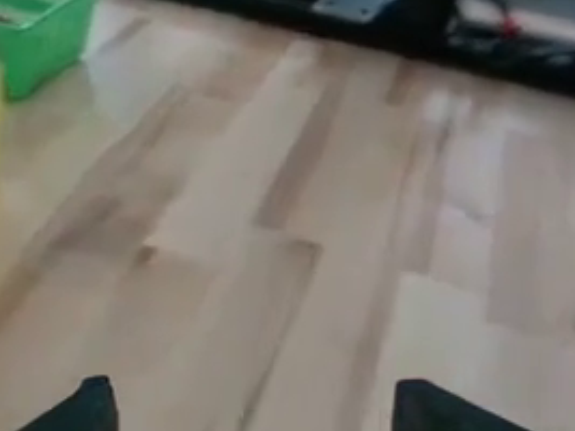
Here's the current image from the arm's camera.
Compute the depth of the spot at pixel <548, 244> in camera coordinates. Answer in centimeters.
42.3 centimeters.
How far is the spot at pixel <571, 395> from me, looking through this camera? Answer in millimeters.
About 328 millimeters from the camera.
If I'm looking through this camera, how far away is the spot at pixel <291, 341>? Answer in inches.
About 12.8 inches from the camera.
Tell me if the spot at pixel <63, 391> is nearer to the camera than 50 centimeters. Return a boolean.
true
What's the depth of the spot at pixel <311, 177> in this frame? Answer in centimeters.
Somewhere near 44.0 centimeters.
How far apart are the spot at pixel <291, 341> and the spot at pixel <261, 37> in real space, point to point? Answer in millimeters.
Straight line: 346 millimeters.
